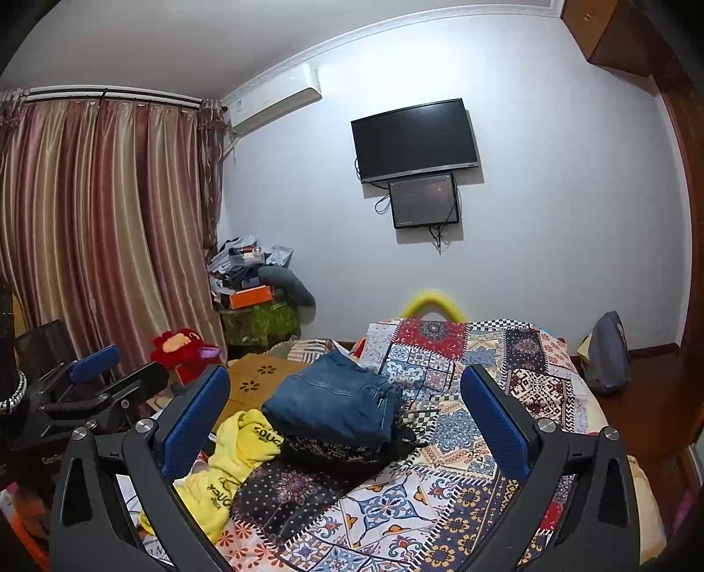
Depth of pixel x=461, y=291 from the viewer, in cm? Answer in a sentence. The distance between the lens and pixel x=461, y=291 is 154.6 centimetres.
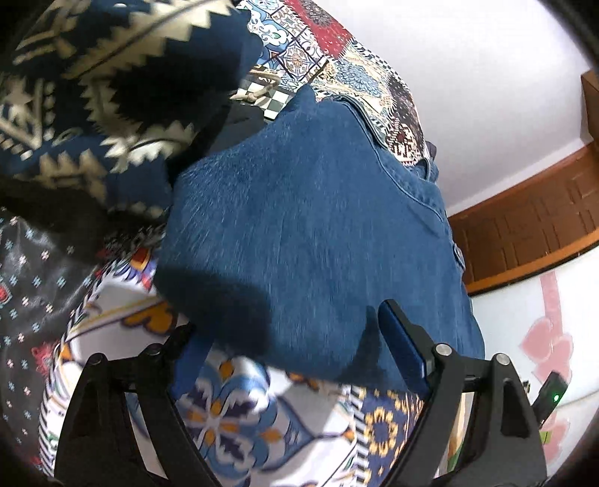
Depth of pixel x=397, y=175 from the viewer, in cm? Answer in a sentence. The distance between the lens and pixel x=397, y=175 is 19.9 centimetres.
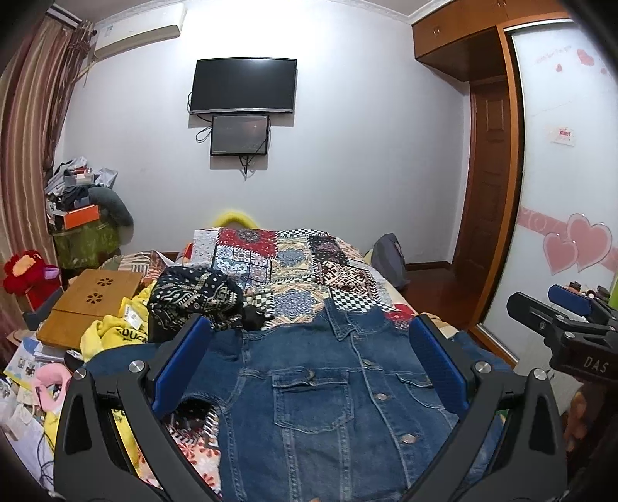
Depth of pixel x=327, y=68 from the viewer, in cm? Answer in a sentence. The distance between the lens and pixel x=327, y=68 is 139.8 centimetres.
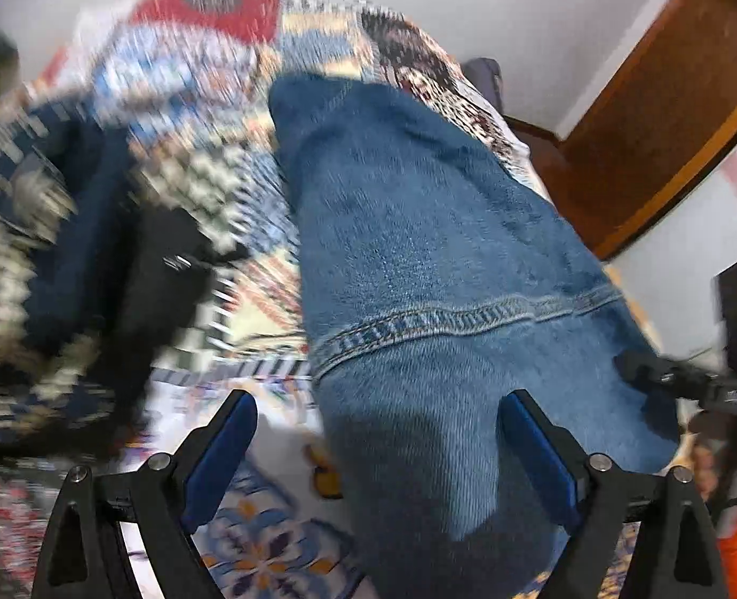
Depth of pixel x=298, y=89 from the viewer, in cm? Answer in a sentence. The distance between the lens and pixel x=298, y=89 is 18.3 centimetres.
